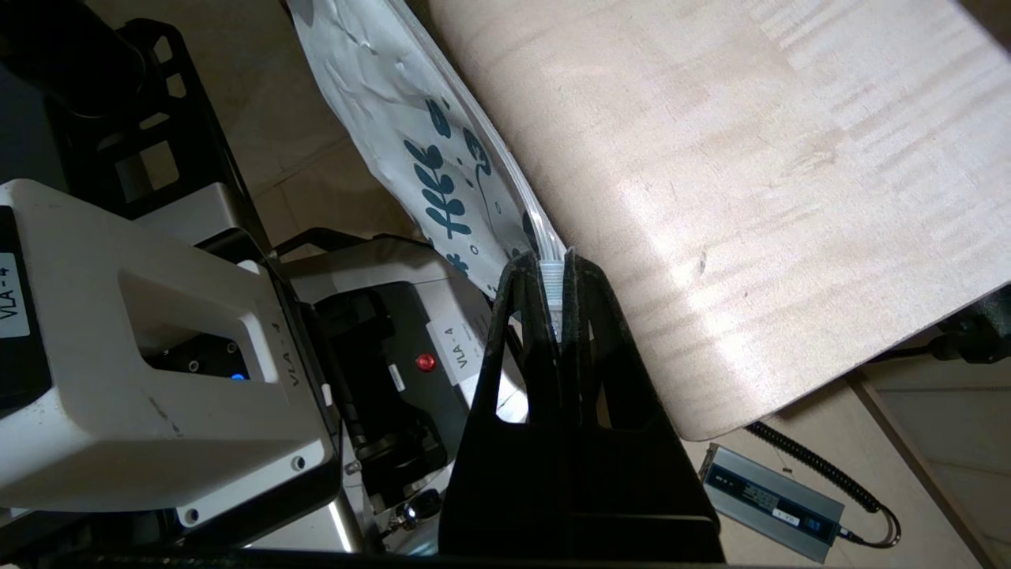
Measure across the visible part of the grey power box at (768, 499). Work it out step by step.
Real size ≈ 10.5 cm
Opposite edges: (754, 529), (781, 475)
Apparent size = √((781 - 754)² + (529 - 475)²) = 60 px
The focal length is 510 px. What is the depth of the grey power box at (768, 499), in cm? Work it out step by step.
Depth = focal length · real size / apparent size = 510 · 10.5 / 60 = 89.2 cm
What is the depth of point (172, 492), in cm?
36.0
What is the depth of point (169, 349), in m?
0.436
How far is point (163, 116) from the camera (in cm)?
53.8
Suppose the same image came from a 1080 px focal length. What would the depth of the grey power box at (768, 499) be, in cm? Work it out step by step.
Depth = focal length · real size / apparent size = 1080 · 10.5 / 60 = 189.0 cm
